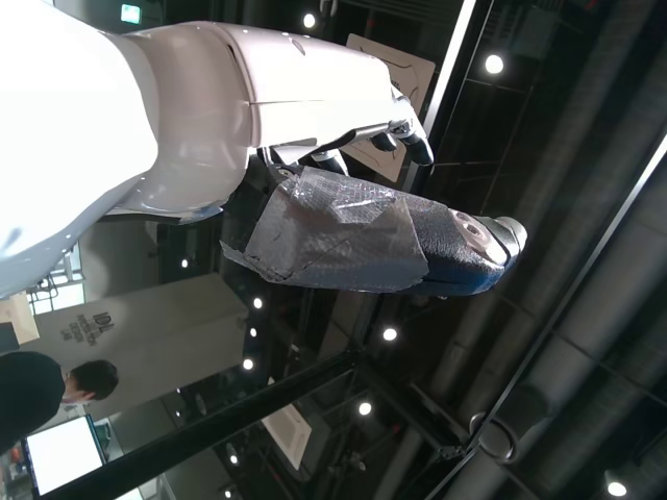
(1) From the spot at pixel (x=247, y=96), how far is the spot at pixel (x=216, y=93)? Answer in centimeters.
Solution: 1.0 centimeters
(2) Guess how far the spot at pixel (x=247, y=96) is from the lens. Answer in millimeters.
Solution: 135 millimeters
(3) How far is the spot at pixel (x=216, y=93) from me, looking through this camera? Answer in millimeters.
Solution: 131 millimeters
